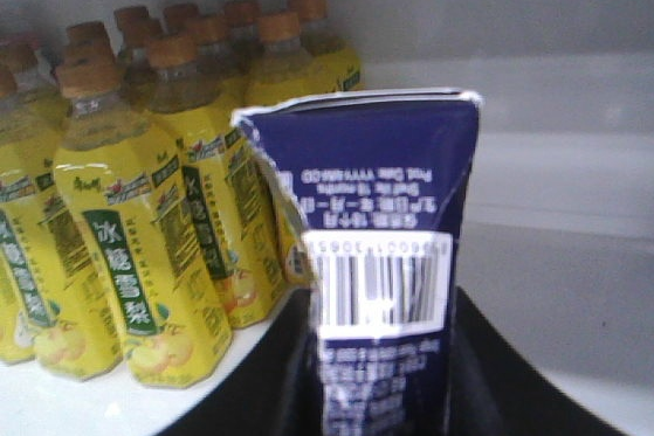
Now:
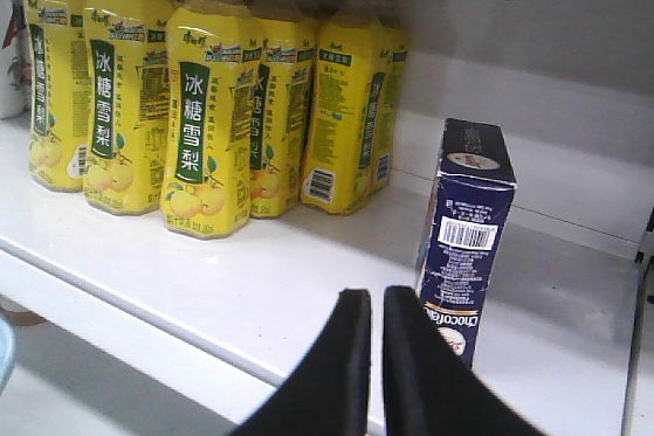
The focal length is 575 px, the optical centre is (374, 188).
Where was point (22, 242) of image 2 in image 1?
out of view
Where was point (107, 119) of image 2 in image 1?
[31, 287]
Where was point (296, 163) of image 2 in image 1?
[269, 249]
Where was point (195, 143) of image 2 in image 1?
[135, 293]
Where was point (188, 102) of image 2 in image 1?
[110, 252]
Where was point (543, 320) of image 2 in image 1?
[605, 384]
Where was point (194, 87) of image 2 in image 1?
[109, 234]
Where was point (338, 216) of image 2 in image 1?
hidden
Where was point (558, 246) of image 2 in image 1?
[593, 246]
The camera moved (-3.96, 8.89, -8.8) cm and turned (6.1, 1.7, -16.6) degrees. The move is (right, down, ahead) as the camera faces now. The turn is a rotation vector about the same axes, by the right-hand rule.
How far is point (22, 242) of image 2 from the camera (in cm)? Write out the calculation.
Same point in image 1: out of view, so can't triangulate
Estimated depth: about 41.6 cm
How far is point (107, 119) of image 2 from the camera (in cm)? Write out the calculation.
Same point in image 1: (31, 287)
Lens distortion: small
With the camera's turn undone = (31, 287) rotated by (-6.1, -1.7, 16.6) degrees = (-21, 244)
Parallax in x = -21 - 107 = -128 px
Pixels from centre = -21 - 374 = -395 px
Depth = (focal length * move right - pixels from centre * move ahead) / parallax = (575 * (-3.96) - (-395) * (-8.8)) / (-128) = (-2277 - 3476) / (-128) = -5753 / (-128) = 44.9 cm
